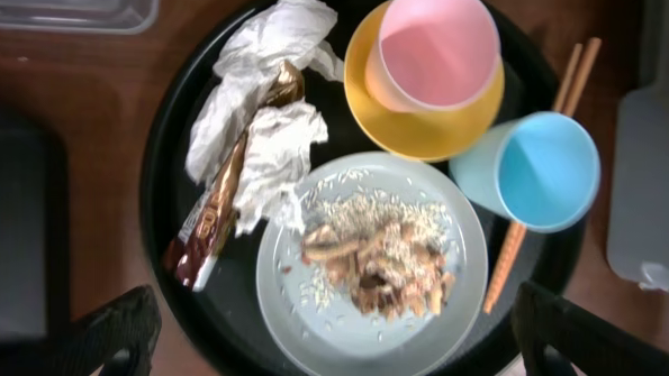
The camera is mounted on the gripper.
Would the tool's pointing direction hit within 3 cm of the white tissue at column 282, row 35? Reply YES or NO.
NO
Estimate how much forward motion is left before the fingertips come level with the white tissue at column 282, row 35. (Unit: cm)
Around 21.2 cm to go.
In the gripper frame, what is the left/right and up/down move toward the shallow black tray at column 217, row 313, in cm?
You'd move 9.7 cm to the left and 15.4 cm down.
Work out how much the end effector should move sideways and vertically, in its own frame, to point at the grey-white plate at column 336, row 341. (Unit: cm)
Aligning the claw with the grey-white plate at column 336, row 341 in the gripper's own frame takes 0.2 cm to the left and 18.6 cm down.
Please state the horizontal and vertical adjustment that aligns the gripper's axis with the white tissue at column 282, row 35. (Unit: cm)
The in-plane displacement from the gripper axis to the white tissue at column 282, row 35 amounts to 4.1 cm to the left and 4.7 cm up.
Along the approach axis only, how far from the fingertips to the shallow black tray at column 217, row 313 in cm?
Still 14.0 cm.
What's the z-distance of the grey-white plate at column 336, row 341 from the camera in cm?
Close to 30.3 cm.
